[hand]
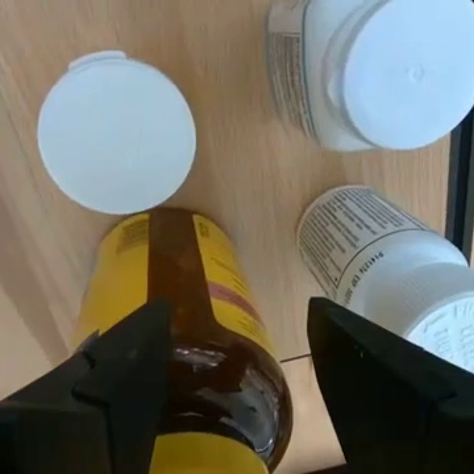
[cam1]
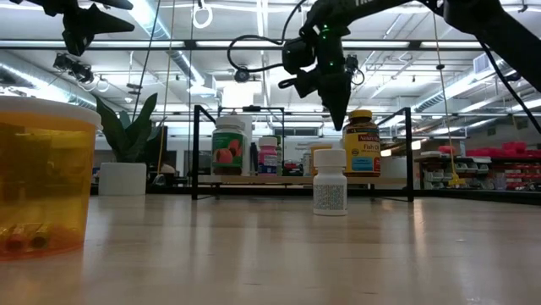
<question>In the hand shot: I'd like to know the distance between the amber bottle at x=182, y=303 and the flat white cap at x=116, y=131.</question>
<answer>~5.3 centimetres</answer>
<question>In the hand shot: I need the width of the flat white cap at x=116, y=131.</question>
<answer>~4.4 centimetres</answer>
